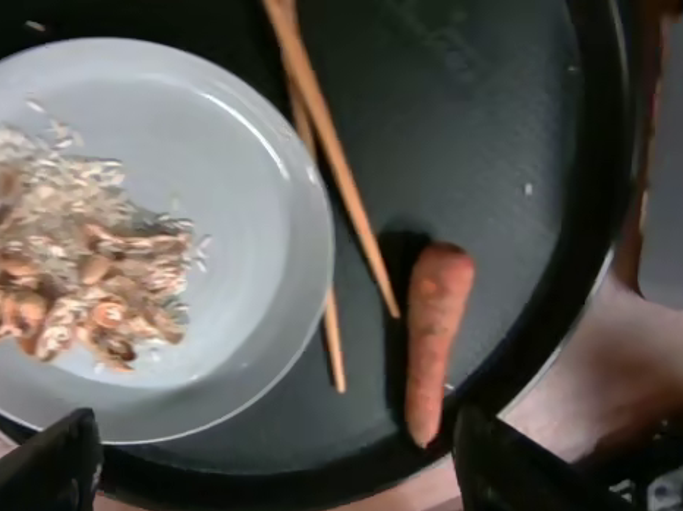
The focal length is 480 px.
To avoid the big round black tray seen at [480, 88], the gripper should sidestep left.
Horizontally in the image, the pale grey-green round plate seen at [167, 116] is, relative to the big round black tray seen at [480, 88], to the left.
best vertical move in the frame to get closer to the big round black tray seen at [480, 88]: up
